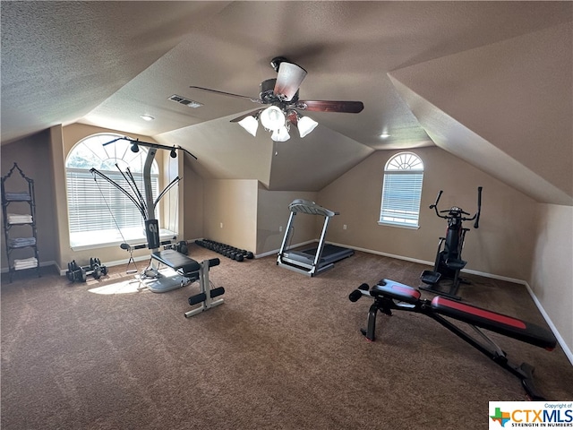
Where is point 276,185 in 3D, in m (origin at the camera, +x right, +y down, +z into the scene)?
(-0.22, -0.62, 4.99)

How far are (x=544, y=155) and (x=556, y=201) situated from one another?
149 centimetres

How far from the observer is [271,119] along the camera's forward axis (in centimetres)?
213

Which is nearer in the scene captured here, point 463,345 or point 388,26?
point 388,26

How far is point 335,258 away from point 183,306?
3.05 metres

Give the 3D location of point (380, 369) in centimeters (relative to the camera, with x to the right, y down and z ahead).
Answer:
(81, 134, 202)

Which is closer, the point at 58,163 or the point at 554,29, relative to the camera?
the point at 554,29

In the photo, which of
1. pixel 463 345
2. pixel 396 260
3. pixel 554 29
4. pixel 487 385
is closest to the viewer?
pixel 554 29

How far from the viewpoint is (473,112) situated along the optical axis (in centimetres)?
189

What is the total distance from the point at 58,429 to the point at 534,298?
544 cm

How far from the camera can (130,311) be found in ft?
9.09

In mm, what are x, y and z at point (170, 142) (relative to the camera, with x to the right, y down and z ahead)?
(-2420, -1504, 4848)

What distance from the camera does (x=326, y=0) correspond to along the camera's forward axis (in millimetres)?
1232

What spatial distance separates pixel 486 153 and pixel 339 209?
3768 mm

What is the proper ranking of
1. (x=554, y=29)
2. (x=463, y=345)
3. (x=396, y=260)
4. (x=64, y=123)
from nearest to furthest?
(x=554, y=29) < (x=463, y=345) < (x=64, y=123) < (x=396, y=260)

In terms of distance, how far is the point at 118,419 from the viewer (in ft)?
5.01

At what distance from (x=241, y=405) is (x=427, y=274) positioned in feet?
11.3

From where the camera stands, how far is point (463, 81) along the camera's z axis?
1.81 metres

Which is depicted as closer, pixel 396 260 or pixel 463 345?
pixel 463 345

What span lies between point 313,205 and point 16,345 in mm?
3958

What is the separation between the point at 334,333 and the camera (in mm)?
2494

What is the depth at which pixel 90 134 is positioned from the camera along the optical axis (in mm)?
4121

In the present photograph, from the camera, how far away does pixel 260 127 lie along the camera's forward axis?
11.5ft
